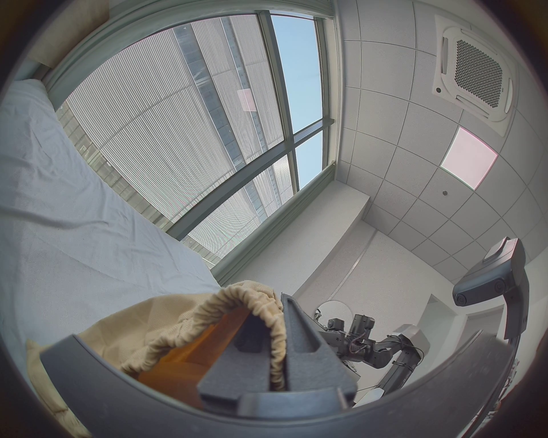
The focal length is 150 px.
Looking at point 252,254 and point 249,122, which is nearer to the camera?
point 249,122

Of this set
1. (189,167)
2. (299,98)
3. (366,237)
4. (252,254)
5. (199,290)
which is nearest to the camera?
(199,290)

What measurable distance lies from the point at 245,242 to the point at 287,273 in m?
0.711

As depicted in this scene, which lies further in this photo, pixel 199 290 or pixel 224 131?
pixel 224 131

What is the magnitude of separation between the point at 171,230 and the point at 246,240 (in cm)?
90.5

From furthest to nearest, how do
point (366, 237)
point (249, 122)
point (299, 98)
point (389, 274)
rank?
point (366, 237) → point (389, 274) → point (299, 98) → point (249, 122)

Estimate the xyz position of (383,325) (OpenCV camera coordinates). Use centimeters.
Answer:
(187.7, 182.0, 182.8)

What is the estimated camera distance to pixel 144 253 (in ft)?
1.919

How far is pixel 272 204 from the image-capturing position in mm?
2083

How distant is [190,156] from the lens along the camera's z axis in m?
1.050

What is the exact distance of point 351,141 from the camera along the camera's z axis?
193.0 centimetres

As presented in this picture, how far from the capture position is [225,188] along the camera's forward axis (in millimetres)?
1384

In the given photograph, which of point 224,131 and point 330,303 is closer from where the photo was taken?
point 224,131

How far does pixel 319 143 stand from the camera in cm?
218.2

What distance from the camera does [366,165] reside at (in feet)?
6.651

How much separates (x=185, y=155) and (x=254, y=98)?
32.22 inches

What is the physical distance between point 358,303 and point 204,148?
10.145 feet

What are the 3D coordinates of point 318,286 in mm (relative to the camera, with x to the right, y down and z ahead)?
(784, 1190, 2436)

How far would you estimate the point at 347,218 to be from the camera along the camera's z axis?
7.401 ft

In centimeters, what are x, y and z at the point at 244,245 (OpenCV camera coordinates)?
(-37.4, 32.9, 183.3)

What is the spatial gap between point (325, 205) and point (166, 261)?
2.363m

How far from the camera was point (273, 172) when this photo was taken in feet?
5.860

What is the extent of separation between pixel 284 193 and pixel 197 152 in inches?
54.10
